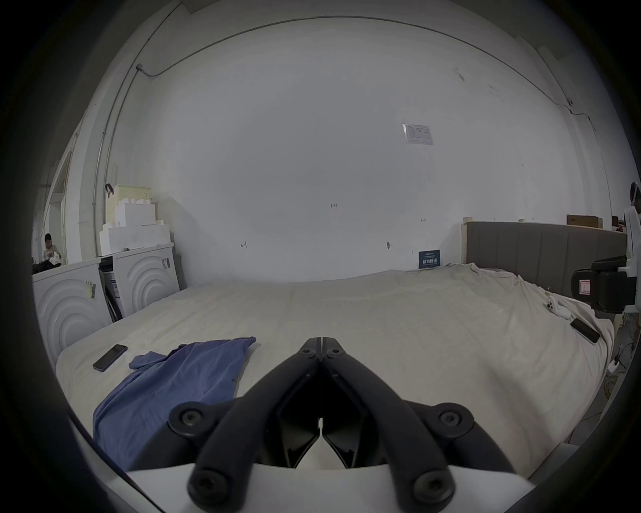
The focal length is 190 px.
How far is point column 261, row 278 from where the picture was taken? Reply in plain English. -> Maybe 127.9 cm.
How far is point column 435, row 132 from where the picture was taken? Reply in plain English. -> Maybe 104.3 cm.
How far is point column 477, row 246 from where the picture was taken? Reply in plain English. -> Maybe 93.2 cm.
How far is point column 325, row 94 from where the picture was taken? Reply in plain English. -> Maybe 104.6 cm.
